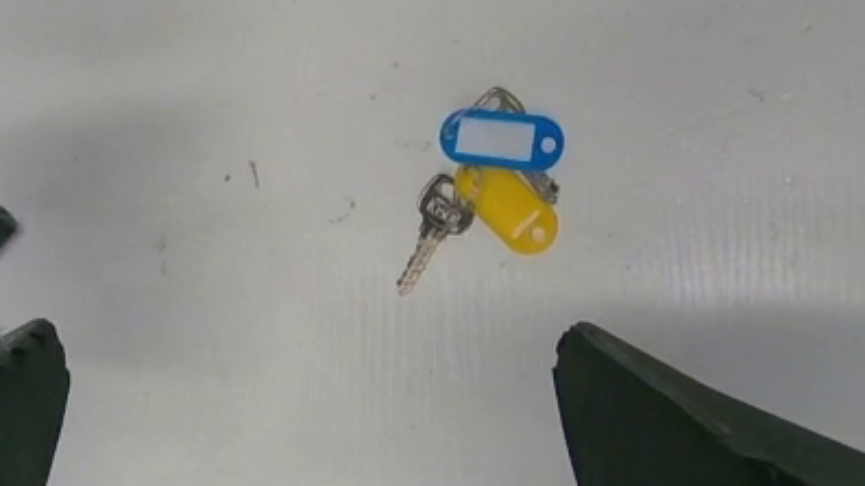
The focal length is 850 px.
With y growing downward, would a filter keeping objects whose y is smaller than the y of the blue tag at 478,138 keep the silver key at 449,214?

no

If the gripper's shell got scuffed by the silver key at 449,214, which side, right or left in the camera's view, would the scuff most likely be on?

right

